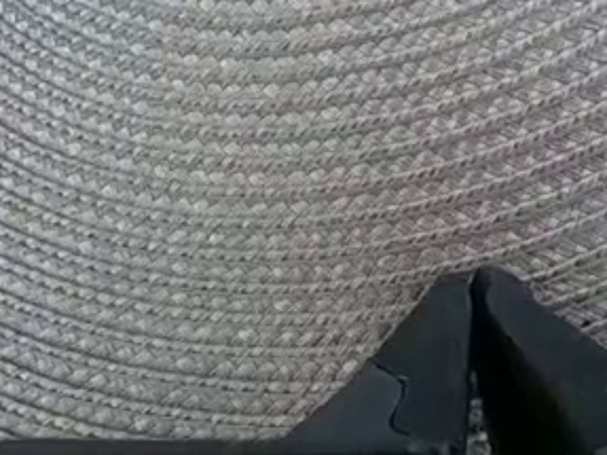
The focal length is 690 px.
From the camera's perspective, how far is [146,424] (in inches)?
4.58

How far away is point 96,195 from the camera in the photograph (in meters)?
0.128

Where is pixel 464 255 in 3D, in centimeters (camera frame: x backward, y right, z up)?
(-10.7, 2.6, -0.4)

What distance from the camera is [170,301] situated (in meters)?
0.120

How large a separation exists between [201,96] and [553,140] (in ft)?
0.203

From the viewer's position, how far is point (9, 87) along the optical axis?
0.449 ft

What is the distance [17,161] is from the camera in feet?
0.437

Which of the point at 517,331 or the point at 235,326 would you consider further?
the point at 235,326

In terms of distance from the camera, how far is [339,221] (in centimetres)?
11.3

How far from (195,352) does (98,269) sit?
0.023 meters

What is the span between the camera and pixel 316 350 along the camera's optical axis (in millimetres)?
111

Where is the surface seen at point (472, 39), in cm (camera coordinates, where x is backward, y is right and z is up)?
(-11.2, 2.9, 3.2)

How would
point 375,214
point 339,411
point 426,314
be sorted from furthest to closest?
point 375,214 → point 426,314 → point 339,411

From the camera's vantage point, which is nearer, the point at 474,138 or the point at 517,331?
the point at 517,331

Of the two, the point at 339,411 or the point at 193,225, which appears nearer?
the point at 339,411

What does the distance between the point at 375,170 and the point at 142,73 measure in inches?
1.92

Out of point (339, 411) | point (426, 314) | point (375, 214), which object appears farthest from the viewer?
point (375, 214)

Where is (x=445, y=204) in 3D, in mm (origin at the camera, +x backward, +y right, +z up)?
(-109, 23, 4)

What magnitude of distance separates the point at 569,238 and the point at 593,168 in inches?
0.46

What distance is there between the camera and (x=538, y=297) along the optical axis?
0.334ft

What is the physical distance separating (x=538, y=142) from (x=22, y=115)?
94 mm

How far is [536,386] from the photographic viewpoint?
0.069 metres

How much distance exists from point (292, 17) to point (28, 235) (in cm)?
6.1
